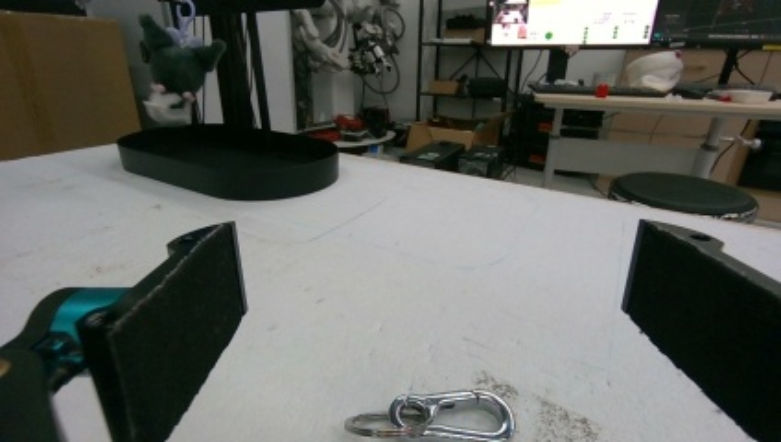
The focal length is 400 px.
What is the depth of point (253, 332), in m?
0.204
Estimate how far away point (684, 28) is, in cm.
144.1
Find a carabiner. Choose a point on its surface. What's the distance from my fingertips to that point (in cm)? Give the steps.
Where the fingertips would meet: at (421, 243), depth ≈ 11.2 cm
Carabiner: at (430, 404), depth ≈ 15.6 cm
Ahead = object depth − fingertip depth = 15.6 − 11.2 = 4.4 cm
Right of the fingertips ≈ 0.7 cm
Down from the fingertips ≈ 6.6 cm
Distance = √(ahead² + right² + down²) = √(4.4² + 0.7² + 6.6²) = 8.0 cm
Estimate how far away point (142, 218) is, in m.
0.337
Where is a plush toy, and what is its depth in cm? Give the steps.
Pixel: (179, 58)
Edge pixels: (153, 117), (181, 35)
Span in pixels = √((181 − 153)² + (117 − 35)²) = 87 px
Real span ≈ 10.7 cm
Distance = focal length × real span ÷ span in pixels = 400 × 10.7 ÷ 87 = 49.2 cm
